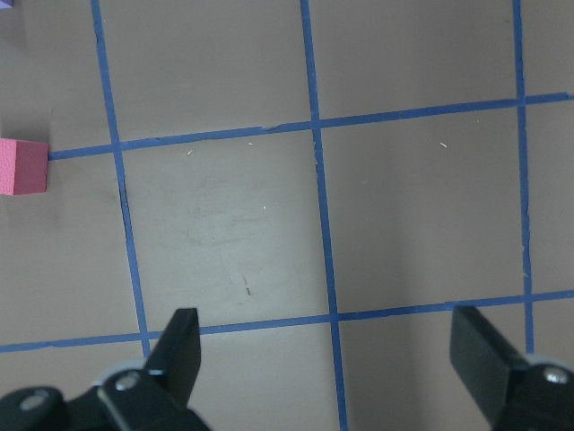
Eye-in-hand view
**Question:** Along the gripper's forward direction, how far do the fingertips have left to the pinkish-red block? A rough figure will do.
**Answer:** 31 centimeters

